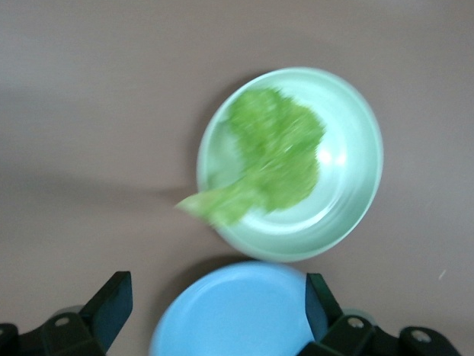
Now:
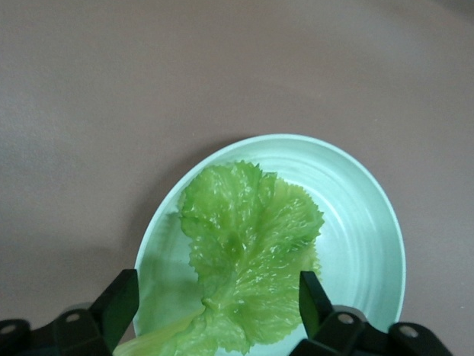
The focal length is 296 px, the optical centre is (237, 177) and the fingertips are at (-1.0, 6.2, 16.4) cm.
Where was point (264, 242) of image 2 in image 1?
[282, 143]
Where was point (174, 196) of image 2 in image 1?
[222, 110]
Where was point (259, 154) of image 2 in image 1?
[280, 83]
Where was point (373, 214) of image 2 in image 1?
[360, 131]
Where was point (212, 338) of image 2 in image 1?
[247, 200]
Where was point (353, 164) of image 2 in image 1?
[347, 92]
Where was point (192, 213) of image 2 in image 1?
[235, 121]
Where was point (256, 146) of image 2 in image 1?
[278, 77]
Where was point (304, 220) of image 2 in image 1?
[309, 130]
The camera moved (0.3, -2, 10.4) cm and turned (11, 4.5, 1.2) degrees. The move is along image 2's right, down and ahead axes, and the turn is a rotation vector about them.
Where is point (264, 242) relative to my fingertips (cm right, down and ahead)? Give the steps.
Match in image 1: (282, 143)
Lens distortion: small
Without the rotation = (282, 143) rotated by (-11, -4.5, -1.2) degrees = (258, 199)
Disparity in y = 199 - 242 = -43 px
Pixels from centre = 199 - 177 = 22 px
Depth = (focal length * move down - pixels from centre * move ahead) / disparity = (296 * (-2) - 22 * 10.4) / (-43) = (-592 - 228.8) / (-43) = -820.8 / (-43) = 19.1 cm
Right of the camera = (x - centre x) * depth / focal length = (264 - 237) * 19.1 / 296 = 1.7 cm
Down from the camera = (y - centre y) * depth / focal length = (242 - 177) * 19.1 / 296 = 4.2 cm
Offset = (right, down, depth) - fingertips = (1.7, 4.2, 19.1) - (-1.0, 6.2, 16.4) = (2.7, -2.0, 2.7) cm
If I closed now, would that point be between the fingertips? no
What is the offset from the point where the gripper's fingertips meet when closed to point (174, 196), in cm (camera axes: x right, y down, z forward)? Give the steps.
Match in image 1: (222, 110)
Lens distortion: small
Without the rotation = (222, 110) rotated by (-11, -4.5, -1.2) degrees = (198, 168)
Disparity in y = 168 - 196 = -28 px
Pixels from centre = 168 - 177 = -9 px
Depth = (focal length * move down - pixels from centre * move ahead) / disparity = (296 * (-2) - (-9) * 10.4) / (-28) = (-592 - (-93.6)) / (-28) = -498.4 / (-28) = 17.8 cm
Right of the camera = (x - centre x) * depth / focal length = (174 - 237) * 17.8 / 296 = -3.8 cm
Down from the camera = (y - centre y) * depth / focal length = (196 - 177) * 17.8 / 296 = 1.1 cm
Offset = (right, down, depth) - fingertips = (-3.8, 1.1, 17.8) - (-1.0, 6.2, 16.4) = (-2.8, -5.1, 1.4) cm
If I closed now, would that point be between the fingertips? no
